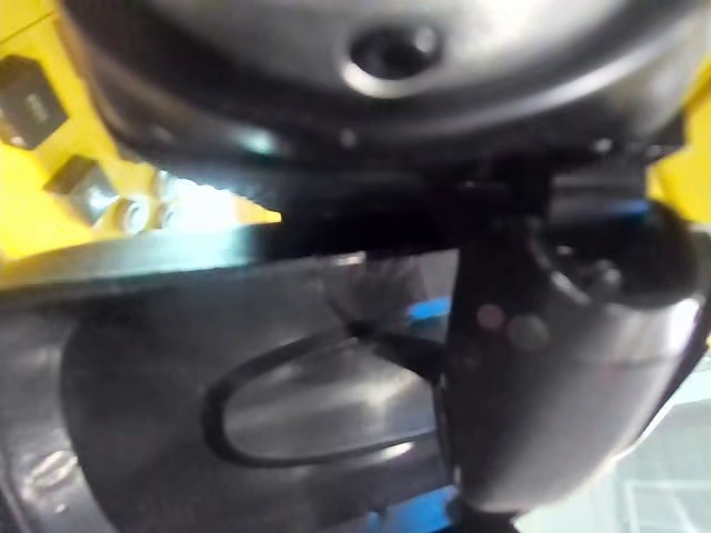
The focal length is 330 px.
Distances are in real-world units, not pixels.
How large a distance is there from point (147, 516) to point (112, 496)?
1.3 cm

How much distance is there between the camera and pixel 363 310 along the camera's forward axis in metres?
0.095

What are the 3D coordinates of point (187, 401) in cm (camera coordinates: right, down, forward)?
(-5.1, 3.3, 9.2)

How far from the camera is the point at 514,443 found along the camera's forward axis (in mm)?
61

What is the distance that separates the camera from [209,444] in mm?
97

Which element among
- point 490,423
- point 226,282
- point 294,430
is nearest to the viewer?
point 490,423

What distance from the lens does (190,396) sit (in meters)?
0.092

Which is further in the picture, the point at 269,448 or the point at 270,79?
the point at 269,448

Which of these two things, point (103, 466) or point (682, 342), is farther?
point (103, 466)

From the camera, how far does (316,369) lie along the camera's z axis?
0.099 m

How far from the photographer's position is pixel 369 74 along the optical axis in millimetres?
45

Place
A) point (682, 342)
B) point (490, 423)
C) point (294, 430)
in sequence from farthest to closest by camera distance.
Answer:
point (294, 430)
point (490, 423)
point (682, 342)

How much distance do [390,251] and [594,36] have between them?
0.056 metres

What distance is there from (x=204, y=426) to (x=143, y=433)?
15 millimetres

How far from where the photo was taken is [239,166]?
0.187 ft

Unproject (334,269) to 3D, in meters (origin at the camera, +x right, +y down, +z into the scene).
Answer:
(-0.010, -0.004, 0.090)

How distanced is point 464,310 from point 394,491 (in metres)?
0.090

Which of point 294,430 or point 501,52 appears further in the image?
point 294,430

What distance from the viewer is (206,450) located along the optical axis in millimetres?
98

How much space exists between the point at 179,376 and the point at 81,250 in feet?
0.136

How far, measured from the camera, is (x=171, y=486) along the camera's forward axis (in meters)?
0.098

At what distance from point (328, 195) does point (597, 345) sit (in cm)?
5.0

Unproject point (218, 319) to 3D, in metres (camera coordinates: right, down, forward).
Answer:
(-0.040, 0.009, 0.087)
